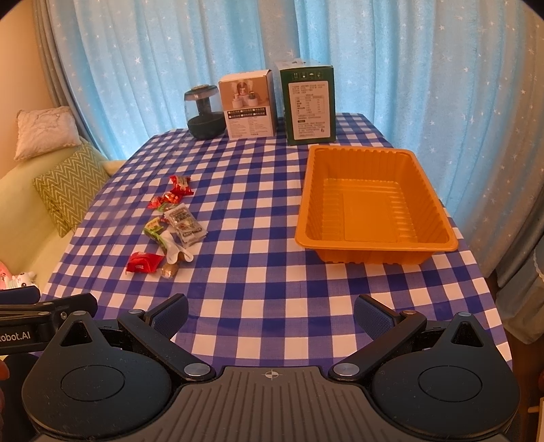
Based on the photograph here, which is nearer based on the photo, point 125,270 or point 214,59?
point 125,270

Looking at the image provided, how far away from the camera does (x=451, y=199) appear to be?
91.5 centimetres

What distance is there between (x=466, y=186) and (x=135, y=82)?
1.591 metres

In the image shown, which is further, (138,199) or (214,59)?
(214,59)

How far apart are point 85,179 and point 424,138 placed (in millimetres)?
1605

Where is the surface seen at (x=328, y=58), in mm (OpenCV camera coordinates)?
(198, -600, 699)

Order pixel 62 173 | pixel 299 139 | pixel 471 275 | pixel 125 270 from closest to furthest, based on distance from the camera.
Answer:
pixel 471 275 < pixel 125 270 < pixel 299 139 < pixel 62 173

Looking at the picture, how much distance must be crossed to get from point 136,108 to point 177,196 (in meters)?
0.932

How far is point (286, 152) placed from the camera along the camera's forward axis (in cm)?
59.9

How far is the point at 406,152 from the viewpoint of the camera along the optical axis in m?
0.438

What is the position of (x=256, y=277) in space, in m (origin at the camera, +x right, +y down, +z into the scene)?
(-0.019, 0.059, 0.356)

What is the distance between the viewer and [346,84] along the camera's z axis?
73.7 centimetres

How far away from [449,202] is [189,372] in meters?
1.216

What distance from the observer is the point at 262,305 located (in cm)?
32.2

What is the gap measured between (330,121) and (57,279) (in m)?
0.727

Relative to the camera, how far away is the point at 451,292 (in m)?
0.284

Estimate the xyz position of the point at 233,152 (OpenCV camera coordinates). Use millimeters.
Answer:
(-98, -218, 644)

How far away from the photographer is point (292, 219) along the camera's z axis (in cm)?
43.3

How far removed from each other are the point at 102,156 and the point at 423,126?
1.713 m

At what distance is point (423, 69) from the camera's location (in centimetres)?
61.4

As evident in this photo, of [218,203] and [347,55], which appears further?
[347,55]

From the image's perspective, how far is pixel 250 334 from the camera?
0.966 feet

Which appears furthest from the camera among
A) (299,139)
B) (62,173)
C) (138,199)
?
(62,173)
